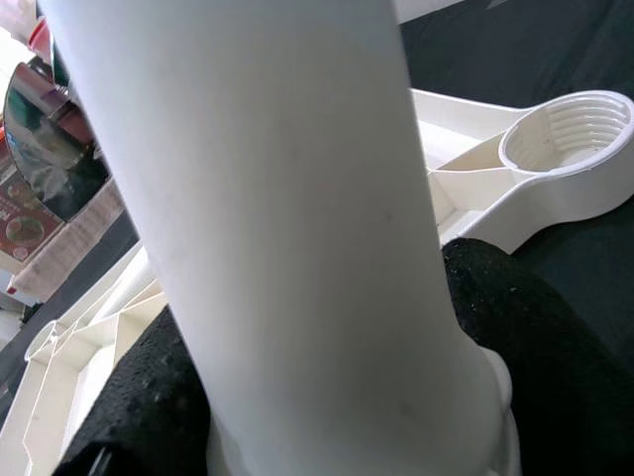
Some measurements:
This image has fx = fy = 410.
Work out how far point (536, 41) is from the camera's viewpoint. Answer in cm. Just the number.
29.6
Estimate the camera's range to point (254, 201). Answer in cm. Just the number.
5.9
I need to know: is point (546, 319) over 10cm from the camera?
no
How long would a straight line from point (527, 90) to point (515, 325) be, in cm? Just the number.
25.4
